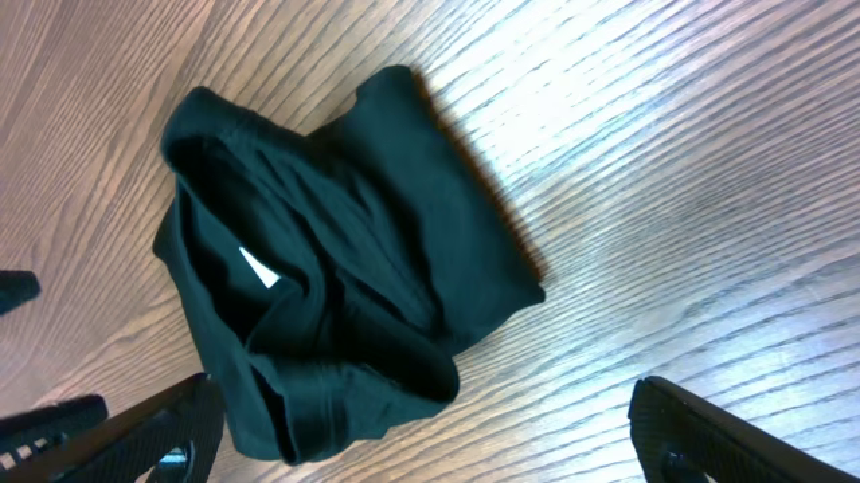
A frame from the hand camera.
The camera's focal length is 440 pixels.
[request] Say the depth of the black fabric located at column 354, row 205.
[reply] 191 mm
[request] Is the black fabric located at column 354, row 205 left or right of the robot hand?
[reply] left
